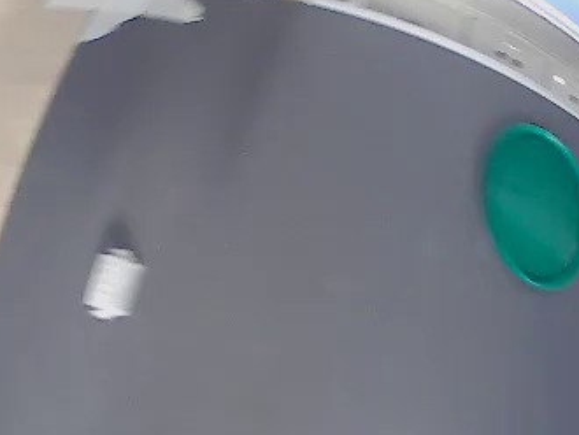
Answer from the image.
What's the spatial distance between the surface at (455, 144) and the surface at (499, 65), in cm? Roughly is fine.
7 cm
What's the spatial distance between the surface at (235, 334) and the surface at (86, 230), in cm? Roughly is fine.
8 cm
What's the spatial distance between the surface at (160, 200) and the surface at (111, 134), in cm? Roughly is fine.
4 cm
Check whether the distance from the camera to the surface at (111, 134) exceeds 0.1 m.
Yes
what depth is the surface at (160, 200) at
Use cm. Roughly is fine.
22 cm
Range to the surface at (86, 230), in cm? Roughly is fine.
22 cm
